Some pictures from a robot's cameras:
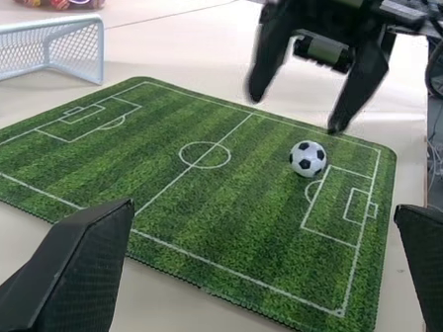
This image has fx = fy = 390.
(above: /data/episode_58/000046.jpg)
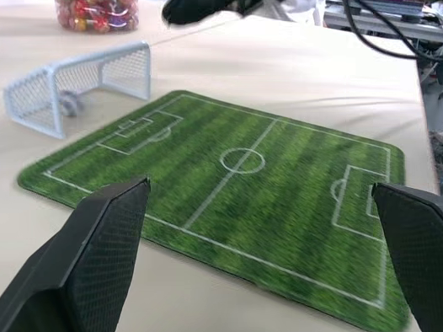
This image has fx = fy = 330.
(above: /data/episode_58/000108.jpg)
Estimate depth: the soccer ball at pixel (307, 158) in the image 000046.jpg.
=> 9.8 inches
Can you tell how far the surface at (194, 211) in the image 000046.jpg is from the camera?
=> 8.2 inches
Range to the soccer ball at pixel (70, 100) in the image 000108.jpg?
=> 12.0 inches
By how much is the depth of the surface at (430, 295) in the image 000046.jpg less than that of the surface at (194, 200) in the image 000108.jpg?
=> 5.1 inches
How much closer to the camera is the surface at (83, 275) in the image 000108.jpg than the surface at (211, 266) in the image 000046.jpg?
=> 4.4 inches
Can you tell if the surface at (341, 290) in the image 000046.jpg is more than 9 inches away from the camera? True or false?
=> false
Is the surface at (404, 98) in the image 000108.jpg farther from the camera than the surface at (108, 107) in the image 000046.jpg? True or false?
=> true
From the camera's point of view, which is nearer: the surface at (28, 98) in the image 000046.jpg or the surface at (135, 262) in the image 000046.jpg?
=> the surface at (135, 262) in the image 000046.jpg
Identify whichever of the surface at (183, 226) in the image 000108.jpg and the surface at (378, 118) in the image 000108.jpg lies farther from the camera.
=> the surface at (378, 118) in the image 000108.jpg
